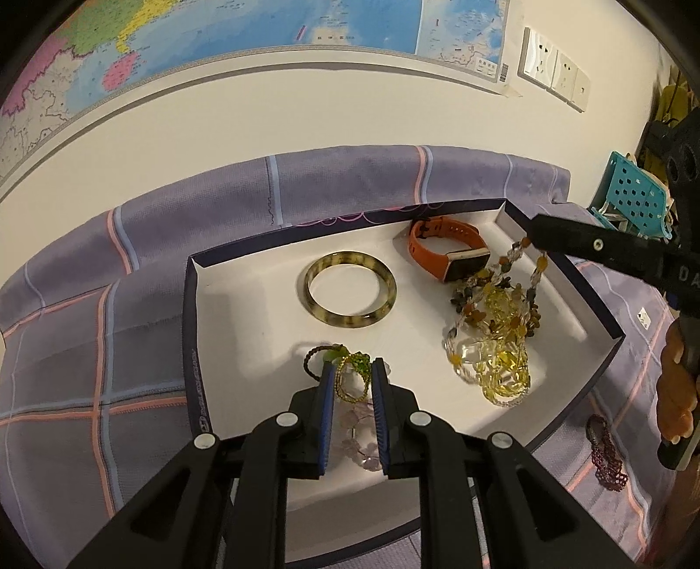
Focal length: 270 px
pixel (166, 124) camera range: 0.156 m
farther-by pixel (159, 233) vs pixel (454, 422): 0.075 m
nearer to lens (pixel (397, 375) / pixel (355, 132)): pixel (397, 375)
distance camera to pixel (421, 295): 0.185 m
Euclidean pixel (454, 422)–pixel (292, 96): 0.285 m
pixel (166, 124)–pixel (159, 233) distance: 0.107 m
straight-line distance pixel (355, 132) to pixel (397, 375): 0.240 m
